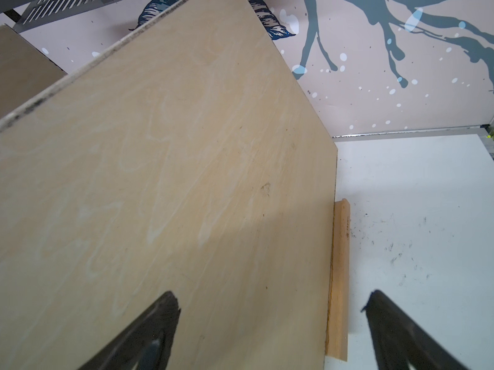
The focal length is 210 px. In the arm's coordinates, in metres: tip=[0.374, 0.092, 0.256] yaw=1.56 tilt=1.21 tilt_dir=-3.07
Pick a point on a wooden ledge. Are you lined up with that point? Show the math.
Wooden ledge: pixel (341, 272)
Where the gripper would land if lowered straight down: (306, 345)
Gap right in the picture ~ 0.049 m
Gap up in the picture ~ 0.075 m
Picture right, in the arm's axes = (cos(yaw), sin(yaw)) = (cos(1.56), sin(1.56)) = (0.011, 1.000)
Picture up, in the arm's axes = (-sin(yaw), cos(yaw)) = (-1.000, 0.011)
Move = gap right * picture right + gap up * picture up = 0.049 * (0.011, 1.000) + 0.075 * (-1.000, 0.011) = (-0.074, 0.050) m
New position = tip + move = (0.374, 0.092) + (-0.074, 0.050) = (0.300, 0.142) m
Distance to move = sqrt((-0.074)**2 + 0.050**2) = 0.089 m
Lined up (within 0.02 m)? 0.089 >= 0.02, so no
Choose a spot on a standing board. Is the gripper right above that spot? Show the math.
Standing board: pixel (170, 176)
Where the gripper would land if lowered straight down: (306, 345)
Gap right in the picture ~ -0.064 m
Gap up in the picture ~ 0.066 m
Picture right, in the arm's axes = (cos(yaw), sin(yaw)) = (cos(1.56), sin(1.56)) = (0.011, 1.000)
Picture up, in the arm's axes = (-sin(yaw), cos(yaw)) = (-1.000, 0.011)
Move = gap right * picture right + gap up * picture up = -0.064 * (0.011, 1.000) + 0.066 * (-1.000, 0.011) = (-0.067, -0.063) m
New position = tip + move = (0.374, 0.092) + (-0.067, -0.063) = (0.307, 0.029) m
Distance to move = sqrt((-0.067)**2 + (-0.063)**2) = 0.092 m
Lined up (within 0.02 m)? 0.092 >= 0.02, so no
